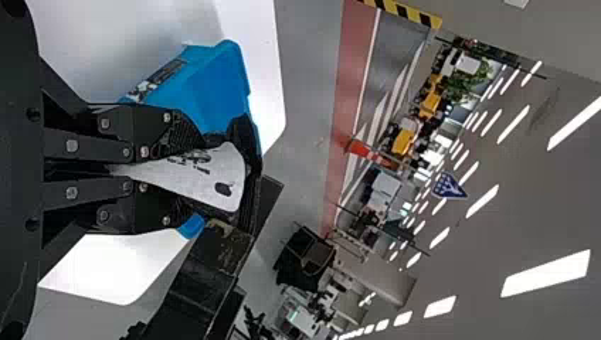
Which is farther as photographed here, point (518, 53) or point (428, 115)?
point (428, 115)

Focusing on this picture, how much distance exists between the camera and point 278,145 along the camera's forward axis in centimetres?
287.6

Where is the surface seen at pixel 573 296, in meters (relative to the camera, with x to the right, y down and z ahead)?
(2.302, 1.084, 2.571)

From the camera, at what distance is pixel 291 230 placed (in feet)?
16.154

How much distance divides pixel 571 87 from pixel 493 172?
1.815 meters

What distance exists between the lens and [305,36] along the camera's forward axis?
2.311 meters

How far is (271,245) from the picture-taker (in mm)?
4353

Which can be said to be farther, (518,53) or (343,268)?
(343,268)

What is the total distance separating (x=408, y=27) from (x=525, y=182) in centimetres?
298.2

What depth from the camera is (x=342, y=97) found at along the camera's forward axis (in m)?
3.770

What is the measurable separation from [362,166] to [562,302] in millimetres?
5439

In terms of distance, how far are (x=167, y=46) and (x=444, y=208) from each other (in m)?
7.757

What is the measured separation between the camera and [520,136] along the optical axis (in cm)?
568.7

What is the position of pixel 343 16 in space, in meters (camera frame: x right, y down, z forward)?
(0.377, -1.347, 2.689)

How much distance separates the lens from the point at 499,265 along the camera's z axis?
3.884m

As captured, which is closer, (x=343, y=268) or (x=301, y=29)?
(x=301, y=29)

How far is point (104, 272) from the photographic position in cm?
54.2
